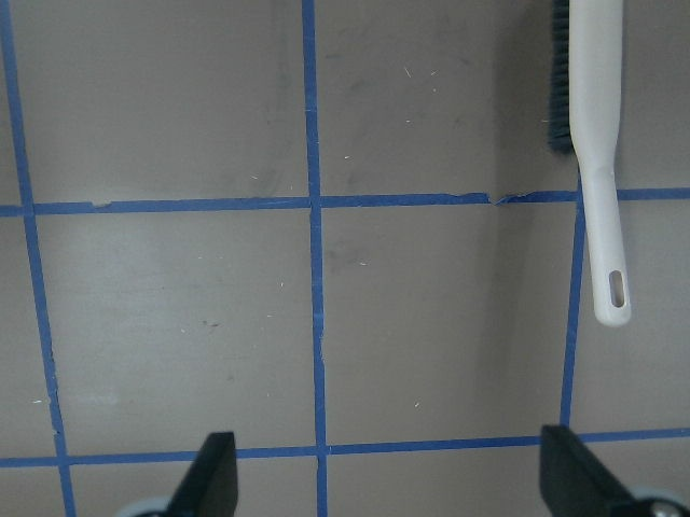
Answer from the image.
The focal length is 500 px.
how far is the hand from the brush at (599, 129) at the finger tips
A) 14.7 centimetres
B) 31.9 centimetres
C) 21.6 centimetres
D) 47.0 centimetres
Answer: B
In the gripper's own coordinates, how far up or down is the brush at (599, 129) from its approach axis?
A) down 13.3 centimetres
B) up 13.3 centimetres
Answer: B
